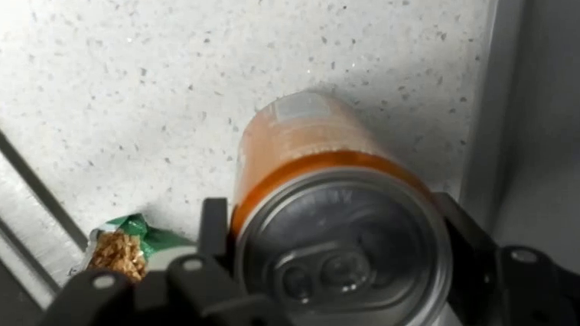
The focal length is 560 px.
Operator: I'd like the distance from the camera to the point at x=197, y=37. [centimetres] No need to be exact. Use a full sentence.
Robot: The depth of the point at x=197, y=37 is 23 centimetres.
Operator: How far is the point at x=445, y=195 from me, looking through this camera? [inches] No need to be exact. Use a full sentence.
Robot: Looking through the camera, the point at x=445, y=195 is about 7 inches away.
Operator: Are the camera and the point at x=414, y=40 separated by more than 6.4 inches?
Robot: yes
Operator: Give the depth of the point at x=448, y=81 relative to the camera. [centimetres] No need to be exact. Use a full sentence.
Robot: The range from the camera to the point at x=448, y=81 is 24 centimetres.
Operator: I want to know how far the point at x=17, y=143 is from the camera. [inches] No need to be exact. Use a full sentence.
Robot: The point at x=17, y=143 sits 10 inches from the camera.
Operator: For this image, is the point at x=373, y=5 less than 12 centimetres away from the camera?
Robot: no
